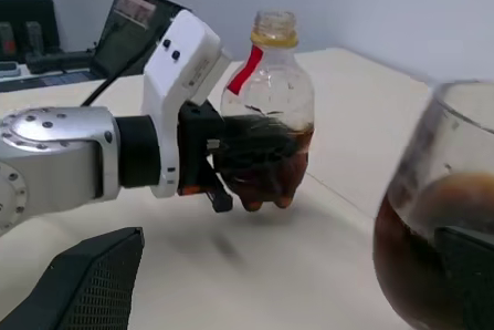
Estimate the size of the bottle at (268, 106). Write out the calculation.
True size ~ 15.1 cm
Edges: (256, 209), (280, 11)
Size in pixels = sqrt((280 - 256)**2 + (209 - 11)**2) = 199 px
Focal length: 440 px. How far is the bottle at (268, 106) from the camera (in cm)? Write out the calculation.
Distance = focal length * true size / size in pixels = 440 * 15.1 / 199 = 33.4 cm
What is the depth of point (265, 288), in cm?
30.3
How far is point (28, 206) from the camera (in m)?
0.257
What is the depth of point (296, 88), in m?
0.325
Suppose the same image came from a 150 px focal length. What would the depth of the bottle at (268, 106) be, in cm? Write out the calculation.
Distance = focal length * true size / size in pixels = 150 * 15.1 / 199 = 11.4 cm
